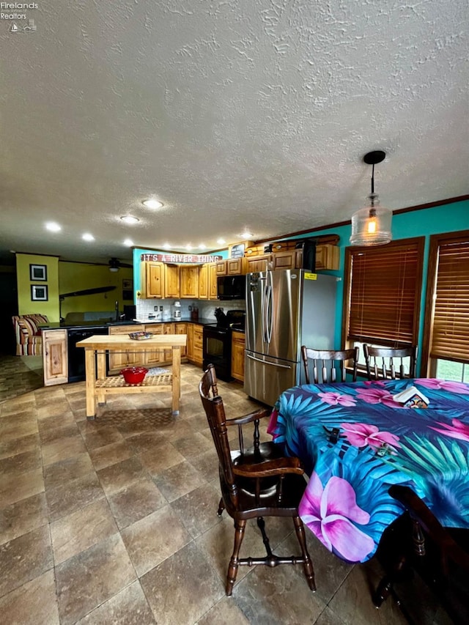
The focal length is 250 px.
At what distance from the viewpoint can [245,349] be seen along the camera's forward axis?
3.68 meters

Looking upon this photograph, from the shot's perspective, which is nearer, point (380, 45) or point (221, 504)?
point (380, 45)

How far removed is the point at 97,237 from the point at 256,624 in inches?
201

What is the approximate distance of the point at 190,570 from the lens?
134cm

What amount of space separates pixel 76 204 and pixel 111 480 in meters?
2.77

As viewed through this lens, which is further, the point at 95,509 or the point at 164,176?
the point at 164,176

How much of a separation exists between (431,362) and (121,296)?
8856 millimetres

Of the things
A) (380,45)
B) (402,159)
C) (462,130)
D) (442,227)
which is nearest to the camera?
(380,45)

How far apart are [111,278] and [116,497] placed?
8146 millimetres

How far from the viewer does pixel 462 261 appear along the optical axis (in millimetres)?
2488

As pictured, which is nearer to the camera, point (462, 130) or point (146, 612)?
point (146, 612)

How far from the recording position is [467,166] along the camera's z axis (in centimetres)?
189

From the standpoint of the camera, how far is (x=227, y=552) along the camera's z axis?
1.44 meters

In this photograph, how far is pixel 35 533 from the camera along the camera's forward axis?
1537 millimetres

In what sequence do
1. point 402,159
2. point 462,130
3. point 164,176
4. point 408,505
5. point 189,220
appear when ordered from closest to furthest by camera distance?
point 408,505
point 462,130
point 402,159
point 164,176
point 189,220

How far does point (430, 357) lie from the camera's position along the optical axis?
2703 mm

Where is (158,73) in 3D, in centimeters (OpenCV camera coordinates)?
(-34, -107, 112)

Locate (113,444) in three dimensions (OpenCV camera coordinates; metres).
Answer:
(-1.18, 1.29, 2.47)

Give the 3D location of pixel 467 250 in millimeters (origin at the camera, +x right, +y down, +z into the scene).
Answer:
(2271, -601, 2455)

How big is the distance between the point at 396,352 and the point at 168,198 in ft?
8.65

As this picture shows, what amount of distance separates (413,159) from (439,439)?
1.81m

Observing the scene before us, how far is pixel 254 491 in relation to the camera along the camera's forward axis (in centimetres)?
133

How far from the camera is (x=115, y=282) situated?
8.83 metres
